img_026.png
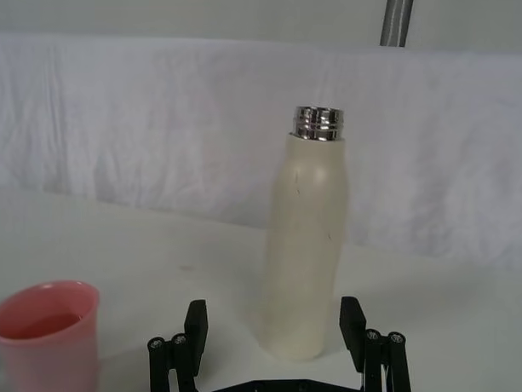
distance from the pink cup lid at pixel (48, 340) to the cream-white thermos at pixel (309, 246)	190 millimeters
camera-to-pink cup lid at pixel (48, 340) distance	208 millimeters
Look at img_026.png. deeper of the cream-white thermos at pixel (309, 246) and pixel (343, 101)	Pixel (343, 101)
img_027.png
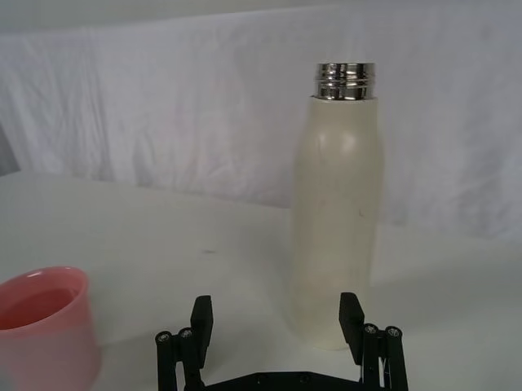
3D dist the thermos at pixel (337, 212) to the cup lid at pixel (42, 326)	198 millimeters
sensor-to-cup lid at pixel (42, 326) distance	195 millimeters
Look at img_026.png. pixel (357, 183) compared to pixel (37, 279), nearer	Pixel (37, 279)
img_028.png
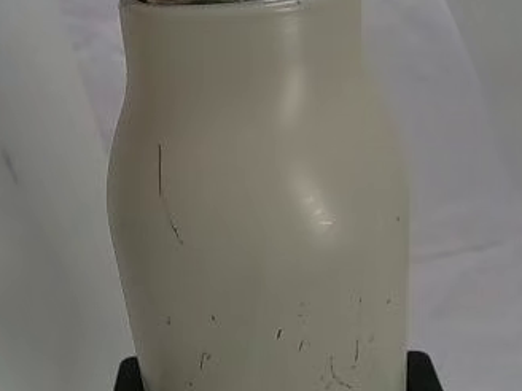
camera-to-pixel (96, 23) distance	563 millimeters
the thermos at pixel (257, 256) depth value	124 millimeters
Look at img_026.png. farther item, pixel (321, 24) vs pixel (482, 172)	Pixel (321, 24)
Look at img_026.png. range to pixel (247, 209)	652 millimeters
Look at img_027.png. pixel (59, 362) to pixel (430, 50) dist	534 millimeters
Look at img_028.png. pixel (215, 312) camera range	132 millimeters
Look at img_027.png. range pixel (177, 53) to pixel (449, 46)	441 millimeters
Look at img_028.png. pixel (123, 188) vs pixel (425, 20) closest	Pixel (123, 188)
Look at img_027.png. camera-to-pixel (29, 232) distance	485 millimeters
